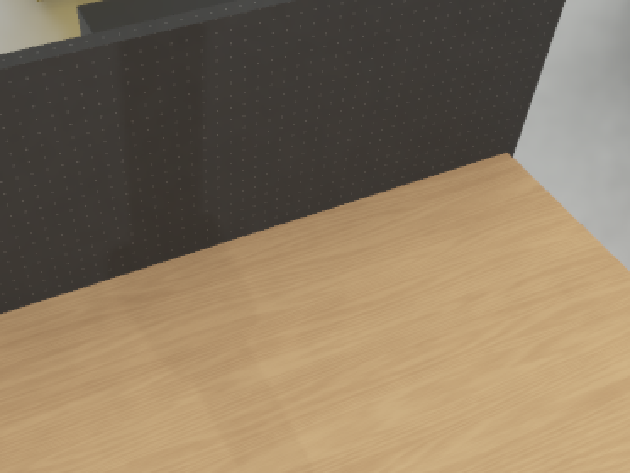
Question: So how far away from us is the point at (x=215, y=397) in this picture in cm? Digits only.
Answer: 75.5

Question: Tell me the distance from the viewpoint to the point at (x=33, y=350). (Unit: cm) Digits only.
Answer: 77.4

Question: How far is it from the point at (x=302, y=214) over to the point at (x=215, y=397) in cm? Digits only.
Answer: 25.9

